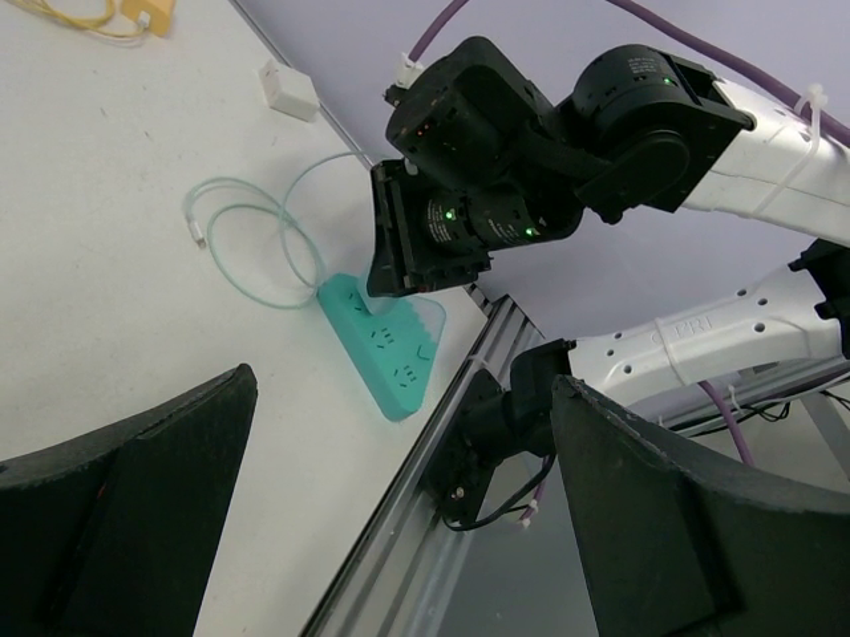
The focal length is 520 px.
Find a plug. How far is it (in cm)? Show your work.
Location: (290, 92)
Edges: (260, 77), (318, 106)
Span in pixels = sqrt((318 - 260)^2 + (106 - 77)^2) = 65 px
Physical span: about 7.5 cm
Distance from the camera = focal length * physical span / span in pixels = 520 * 7.5 / 65 = 60.0 cm
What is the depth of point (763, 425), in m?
0.800
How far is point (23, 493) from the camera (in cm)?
6.5
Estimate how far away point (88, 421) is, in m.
0.315
